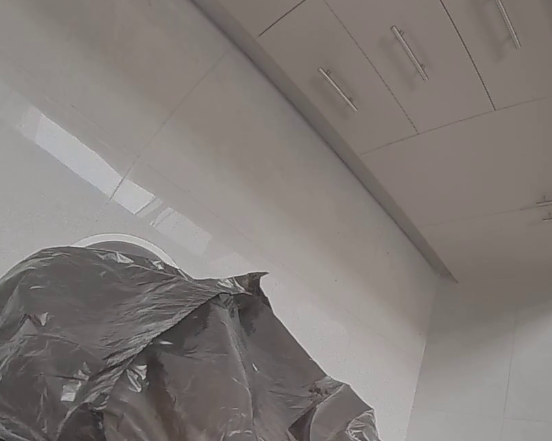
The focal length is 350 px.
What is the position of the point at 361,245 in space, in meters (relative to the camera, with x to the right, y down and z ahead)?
(0.292, 0.080, 1.215)

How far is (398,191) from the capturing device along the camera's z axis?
3.777 feet

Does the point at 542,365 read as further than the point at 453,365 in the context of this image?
No

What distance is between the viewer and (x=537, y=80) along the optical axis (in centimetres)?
65.3

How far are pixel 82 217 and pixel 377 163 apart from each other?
81.3 centimetres

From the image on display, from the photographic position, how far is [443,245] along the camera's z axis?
125.9cm

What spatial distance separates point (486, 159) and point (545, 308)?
664mm

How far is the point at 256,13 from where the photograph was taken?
87.2cm

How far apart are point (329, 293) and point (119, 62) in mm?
836

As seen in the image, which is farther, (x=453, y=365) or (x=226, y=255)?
(x=453, y=365)

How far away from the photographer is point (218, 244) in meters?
0.889

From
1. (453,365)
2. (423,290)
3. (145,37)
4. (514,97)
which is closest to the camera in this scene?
(514,97)

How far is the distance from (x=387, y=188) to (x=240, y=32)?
25.71 inches

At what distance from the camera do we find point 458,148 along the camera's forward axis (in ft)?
2.973

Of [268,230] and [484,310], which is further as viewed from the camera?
[484,310]

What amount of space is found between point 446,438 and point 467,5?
133.5 cm

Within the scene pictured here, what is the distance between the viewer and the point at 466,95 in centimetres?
78.1

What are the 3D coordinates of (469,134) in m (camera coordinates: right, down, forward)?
(0.491, -0.252, 0.855)

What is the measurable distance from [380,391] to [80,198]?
108.0 cm

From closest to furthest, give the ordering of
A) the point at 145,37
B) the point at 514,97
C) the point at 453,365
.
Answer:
1. the point at 514,97
2. the point at 145,37
3. the point at 453,365

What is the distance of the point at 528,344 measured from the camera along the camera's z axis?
1.002m

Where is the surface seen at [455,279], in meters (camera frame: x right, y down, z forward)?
(0.787, 0.241, 1.418)

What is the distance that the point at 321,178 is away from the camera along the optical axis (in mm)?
1157
